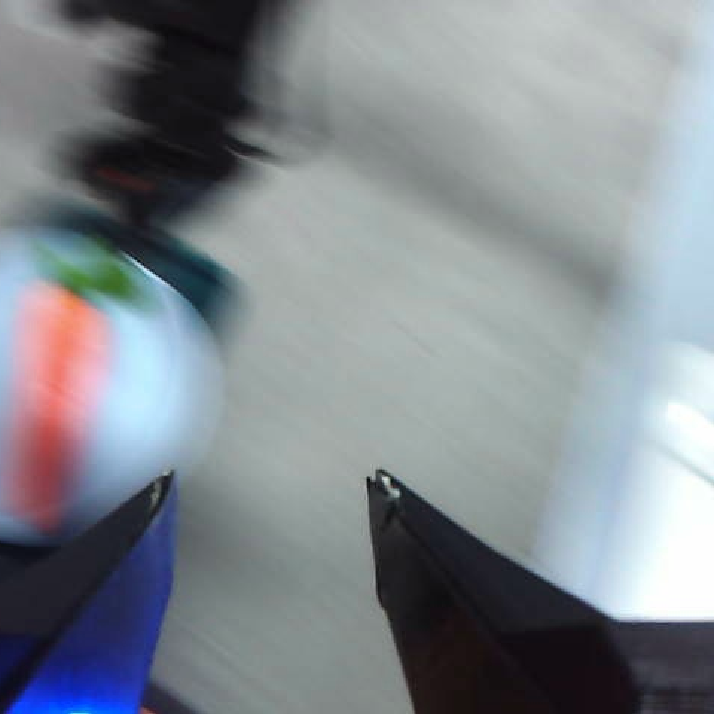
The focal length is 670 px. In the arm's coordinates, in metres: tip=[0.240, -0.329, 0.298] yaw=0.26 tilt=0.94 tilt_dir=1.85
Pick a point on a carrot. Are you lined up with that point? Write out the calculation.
Carrot: pixel (63, 338)
Spot straight below the gripper: (296, 705)
Offset right in the image ≈ -0.156 m
Offset up in the image ≈ 0.225 m
Image right, in the arm's axes = (cos(yaw), sin(yaw)) = (cos(0.26), sin(0.26)) = (0.966, 0.257)
Image up, in the arm's axes = (-sin(yaw), cos(yaw)) = (-0.257, 0.966)
Move = offset right × image right + offset up × image up = -0.156 × (0.966, 0.257) + 0.225 × (-0.257, 0.966) = (-0.209, 0.177) m
New position = tip + move = (0.240, -0.329) + (-0.209, 0.177) = (0.031, -0.152) m
Length of the move = √((-0.209)² + 0.177²) = 0.274 m
Lined up (within 0.02 m)? 0.274 ≥ 0.02, so no
